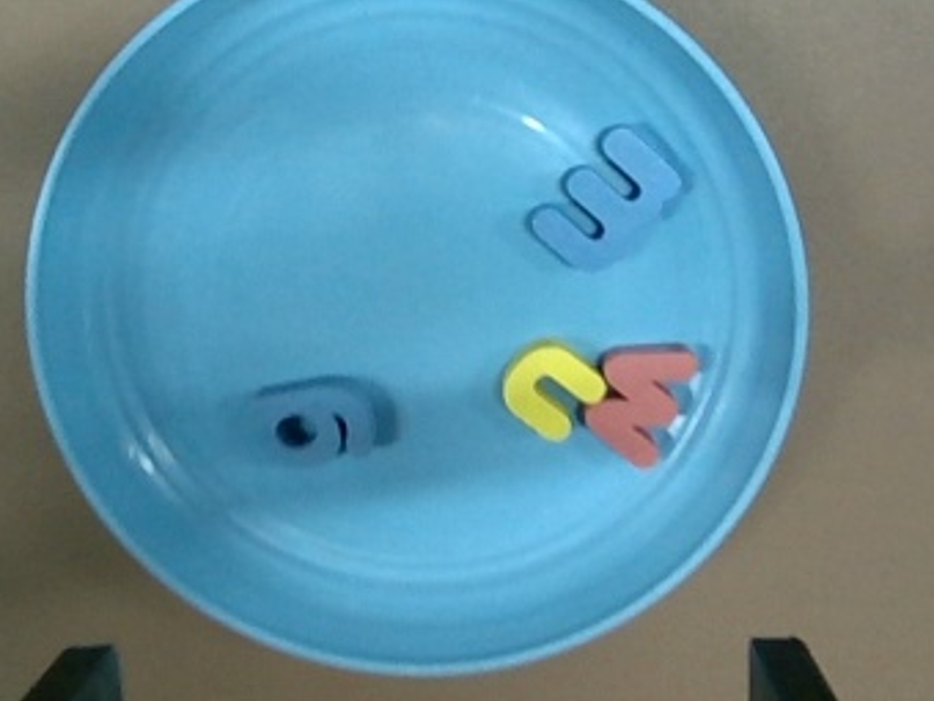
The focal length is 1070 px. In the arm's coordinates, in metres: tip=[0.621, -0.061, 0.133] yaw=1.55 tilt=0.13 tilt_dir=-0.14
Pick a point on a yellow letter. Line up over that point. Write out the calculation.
Yellow letter: at (528, 383)
Spot straight below the gripper: (471, 370)
Gap right in the image ≈ 0.016 m
Gap up in the image ≈ -0.002 m
Image right, in the arm's axes = (cos(yaw), sin(yaw)) = (cos(1.55), sin(1.55)) = (0.021, 1.000)
Image up, in the arm's axes = (-sin(yaw), cos(yaw)) = (-1.000, 0.021)
Move = gap right * image right + gap up * image up = 0.016 * (0.021, 1.000) + (-0.002) * (-1.000, 0.021) = (0.002, 0.016) m
Goal = tip + move = (0.621, -0.061) + (0.002, 0.016) = (0.623, -0.045) m
Length of the move = sqrt(0.002^2 + 0.016^2) = 0.016 m
Lined up before moving (within 0.02 m)? 0.016 < 0.02, so yes
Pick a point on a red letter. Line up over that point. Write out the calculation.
Red letter: at (641, 402)
Spot straight below the gripper: (471, 370)
Gap right in the image ≈ 0.046 m
Gap up in the image ≈ -0.008 m
Image right, in the arm's axes = (cos(yaw), sin(yaw)) = (cos(1.55), sin(1.55)) = (0.021, 1.000)
Image up, in the arm's axes = (-sin(yaw), cos(yaw)) = (-1.000, 0.021)
Move = gap right * image right + gap up * image up = 0.046 * (0.021, 1.000) + (-0.008) * (-1.000, 0.021) = (0.009, 0.046) m
Goal = tip + move = (0.621, -0.061) + (0.009, 0.046) = (0.630, -0.015) m
Length of the move = sqrt(0.009^2 + 0.046^2) = 0.047 m
Lined up before moving (within 0.02 m)? 0.047 >= 0.02, so no
